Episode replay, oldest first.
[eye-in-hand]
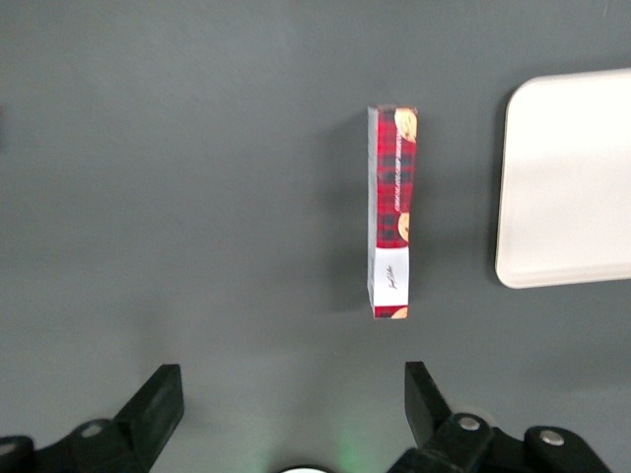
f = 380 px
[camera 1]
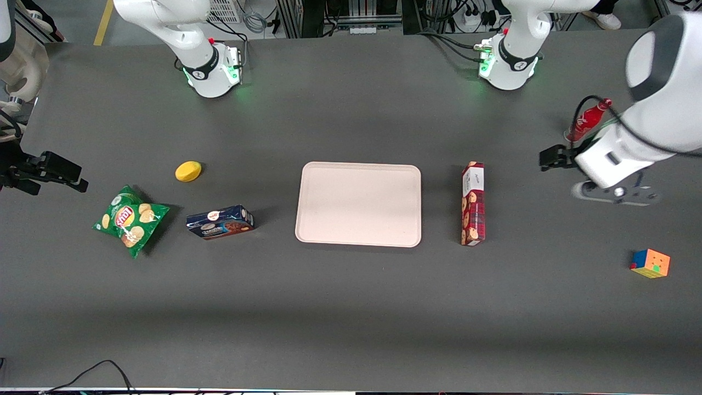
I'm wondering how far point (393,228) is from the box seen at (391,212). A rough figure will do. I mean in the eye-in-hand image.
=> 2 cm
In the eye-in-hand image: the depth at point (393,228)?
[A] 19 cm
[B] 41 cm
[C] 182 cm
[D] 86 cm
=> B
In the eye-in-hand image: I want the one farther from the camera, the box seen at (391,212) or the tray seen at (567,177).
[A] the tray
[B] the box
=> A
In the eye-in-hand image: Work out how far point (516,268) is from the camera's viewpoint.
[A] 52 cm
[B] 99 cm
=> A
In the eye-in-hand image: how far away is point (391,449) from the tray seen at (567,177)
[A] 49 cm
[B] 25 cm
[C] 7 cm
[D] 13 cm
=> A
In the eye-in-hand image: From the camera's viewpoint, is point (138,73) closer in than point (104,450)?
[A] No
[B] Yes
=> A
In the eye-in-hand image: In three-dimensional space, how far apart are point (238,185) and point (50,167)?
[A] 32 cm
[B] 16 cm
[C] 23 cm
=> C
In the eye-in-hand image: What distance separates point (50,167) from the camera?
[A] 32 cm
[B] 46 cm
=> B
